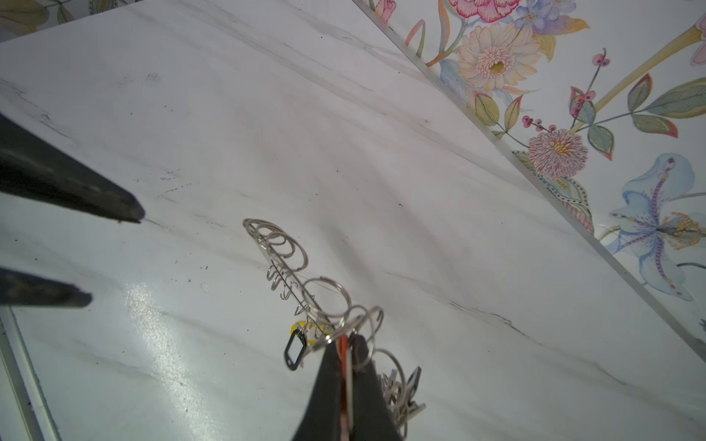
Estimate the distance from the camera to the surface at (471, 212). (Unit: inches)
Answer: 16.4
Estimate the distance from the camera to the surface at (478, 242). (Unit: inches)
Answer: 15.7
Estimate the distance from the camera to the surface at (388, 22). (Unit: inches)
Answer: 22.6
Estimate the distance from the camera to the surface at (265, 408). (Unit: inches)
Answer: 11.3
